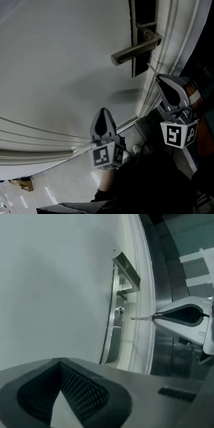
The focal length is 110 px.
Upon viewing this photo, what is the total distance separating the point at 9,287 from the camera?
0.317ft

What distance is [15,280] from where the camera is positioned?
0.338 feet

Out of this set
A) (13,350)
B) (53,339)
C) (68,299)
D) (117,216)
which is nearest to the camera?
(13,350)

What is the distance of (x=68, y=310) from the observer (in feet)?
0.59

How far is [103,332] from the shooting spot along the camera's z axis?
261 millimetres

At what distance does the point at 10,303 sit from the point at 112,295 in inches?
9.27

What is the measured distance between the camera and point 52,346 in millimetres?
154

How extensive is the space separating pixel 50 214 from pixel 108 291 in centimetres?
21.8

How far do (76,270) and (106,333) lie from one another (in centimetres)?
15.7

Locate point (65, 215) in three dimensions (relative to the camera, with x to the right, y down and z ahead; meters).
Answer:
(-0.068, -0.230, 0.173)

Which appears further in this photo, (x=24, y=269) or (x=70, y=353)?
(x=70, y=353)

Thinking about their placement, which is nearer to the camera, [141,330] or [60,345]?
[60,345]

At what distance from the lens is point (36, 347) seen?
0.434ft

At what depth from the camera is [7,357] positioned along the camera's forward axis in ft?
0.32

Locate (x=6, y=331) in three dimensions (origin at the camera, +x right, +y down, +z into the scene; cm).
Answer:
(-11.5, 1.8, 9.7)

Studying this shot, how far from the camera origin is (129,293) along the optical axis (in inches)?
14.15

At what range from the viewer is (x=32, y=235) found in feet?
0.38

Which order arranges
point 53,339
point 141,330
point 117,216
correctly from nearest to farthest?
point 53,339 < point 141,330 < point 117,216

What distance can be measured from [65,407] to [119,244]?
498mm

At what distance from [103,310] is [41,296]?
14.9 centimetres

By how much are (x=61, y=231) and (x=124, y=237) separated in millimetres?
362

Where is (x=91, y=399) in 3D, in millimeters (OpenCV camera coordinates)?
(-7, 56, 75)

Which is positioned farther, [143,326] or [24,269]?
[143,326]
